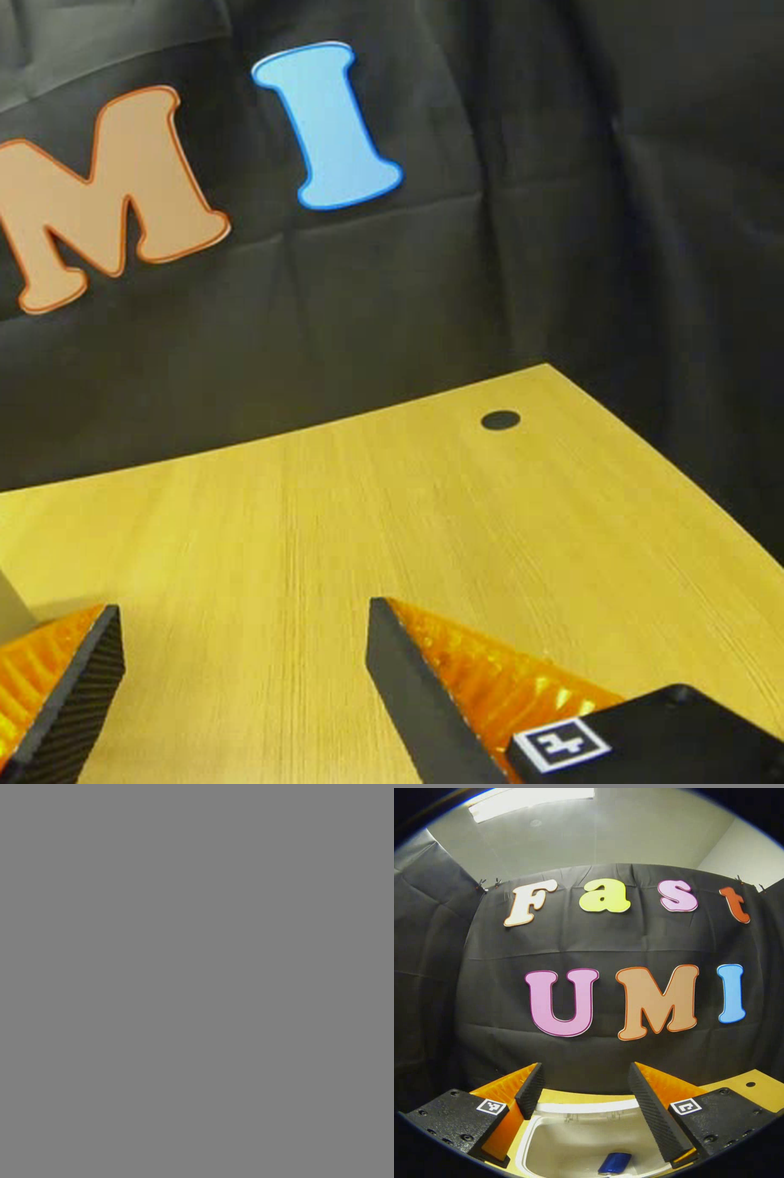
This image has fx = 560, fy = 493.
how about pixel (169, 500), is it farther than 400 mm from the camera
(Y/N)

Y

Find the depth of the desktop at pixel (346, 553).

Approximately 557 mm

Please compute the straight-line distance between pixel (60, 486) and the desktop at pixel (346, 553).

Approximately 576 mm

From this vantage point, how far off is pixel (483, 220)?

Approximately 831 mm

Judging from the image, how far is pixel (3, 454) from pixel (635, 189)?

Approximately 1230 mm

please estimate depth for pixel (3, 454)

Approximately 810 mm

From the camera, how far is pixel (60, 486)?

Approximately 817 mm

